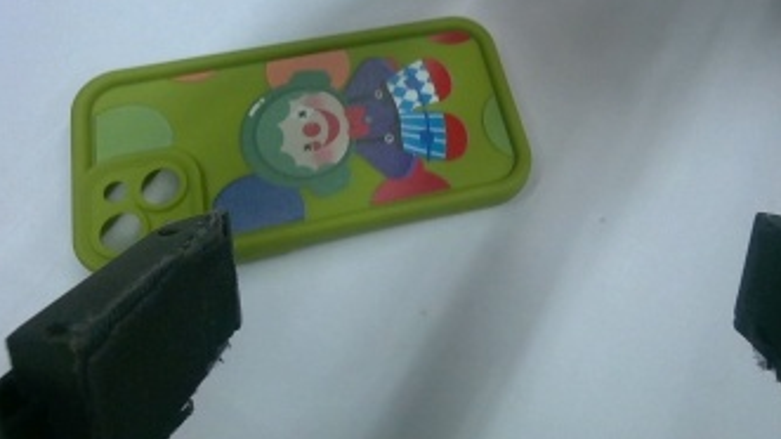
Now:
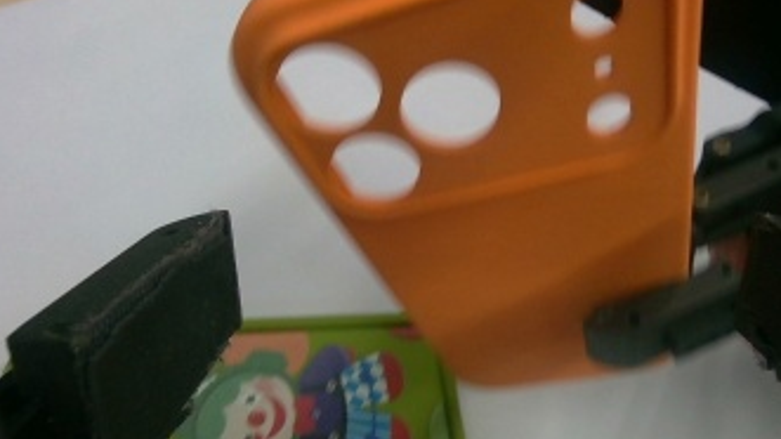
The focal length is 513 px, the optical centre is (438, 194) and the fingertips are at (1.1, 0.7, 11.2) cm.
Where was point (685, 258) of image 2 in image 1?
out of view
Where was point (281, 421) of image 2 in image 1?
[336, 128]
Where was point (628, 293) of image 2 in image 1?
out of view
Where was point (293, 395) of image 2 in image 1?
[343, 105]
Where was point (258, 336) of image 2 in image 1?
[296, 58]
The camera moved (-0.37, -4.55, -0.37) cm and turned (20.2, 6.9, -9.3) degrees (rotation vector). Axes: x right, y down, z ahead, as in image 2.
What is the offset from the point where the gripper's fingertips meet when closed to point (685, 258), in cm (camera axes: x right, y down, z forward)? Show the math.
In image 1: out of view, so can't triangulate
Estimated depth ~ 12.3 cm
Right of the camera = (x - centre x) * depth / focal length = (685 - 438) * 12.3 / 513 = 5.9 cm
Down from the camera = (y - centre y) * depth / focal length = (258 - 194) * 12.3 / 513 = 1.5 cm
Offset = (right, down, depth) - fingertips = (5.9, 1.5, 12.3) - (1.1, 0.7, 11.2) = (4.8, 0.8, 1.1) cm
Would closing now pinch that exact spot? maybe
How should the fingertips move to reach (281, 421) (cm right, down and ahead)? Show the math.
In image 1: (336, 128)
Lens distortion: small
With the camera's turn undone = (336, 128) rotated by (-20.2, -6.9, 9.3) degrees = (265, 290)
Disparity in y = 290 - 421 = -131 px
Pixels from centre = 290 - 194 = 96 px
Depth = (focal length * move down - pixels from centre * move ahead) / disparity = (513 * (-4.55) - 96 * (-0.37)) / (-131) = (-2334.15 - (-35.52)) / (-131) = -2298.63 / (-131) = 17.5 cm
Right of the camera = (x - centre x) * depth / focal length = (281 - 438) * 17.5 / 513 = -5.4 cm
Down from the camera = (y - centre y) * depth / focal length = (421 - 194) * 17.5 / 513 = 7.7 cm
Offset = (right, down, depth) - fingertips = (-5.4, 7.7, 17.5) - (1.1, 0.7, 11.2) = (-6.5, 7.0, 6.3) cm
Would closing now pinch that exact spot? no
